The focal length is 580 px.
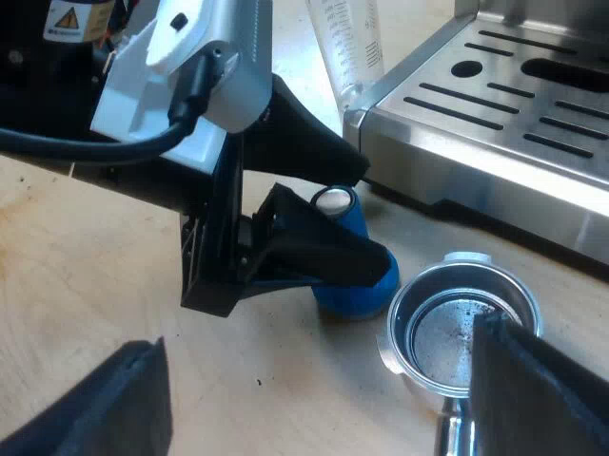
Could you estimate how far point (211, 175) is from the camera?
9.60 inches

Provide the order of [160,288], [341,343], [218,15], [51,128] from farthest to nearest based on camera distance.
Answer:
[160,288] → [341,343] → [51,128] → [218,15]

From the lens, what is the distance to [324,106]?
1.537 ft

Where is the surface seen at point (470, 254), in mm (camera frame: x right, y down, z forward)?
(67, 7, 247)

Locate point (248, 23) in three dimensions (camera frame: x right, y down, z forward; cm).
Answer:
(-2.2, -7.5, 20.4)

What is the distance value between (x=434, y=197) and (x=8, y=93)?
0.723ft

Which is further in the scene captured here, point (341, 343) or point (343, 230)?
point (341, 343)

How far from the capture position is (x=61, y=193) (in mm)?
478

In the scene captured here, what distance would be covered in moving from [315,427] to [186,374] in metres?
0.084

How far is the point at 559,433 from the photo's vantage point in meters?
0.082

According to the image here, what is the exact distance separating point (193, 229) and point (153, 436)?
0.156 metres

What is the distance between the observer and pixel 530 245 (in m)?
0.327

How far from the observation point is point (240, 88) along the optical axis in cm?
20.4

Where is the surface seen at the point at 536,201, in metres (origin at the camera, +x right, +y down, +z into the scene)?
(0.110, -0.018, 0.288)

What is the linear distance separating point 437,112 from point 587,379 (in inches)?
10.71

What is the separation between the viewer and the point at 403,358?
227mm

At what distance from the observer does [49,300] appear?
395 millimetres

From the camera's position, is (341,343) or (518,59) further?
(518,59)

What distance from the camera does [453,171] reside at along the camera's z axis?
31.7 cm

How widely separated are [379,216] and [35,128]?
211mm

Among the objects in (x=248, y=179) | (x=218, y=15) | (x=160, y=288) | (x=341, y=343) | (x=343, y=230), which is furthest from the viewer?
(x=248, y=179)

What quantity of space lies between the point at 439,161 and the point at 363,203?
2.91 inches
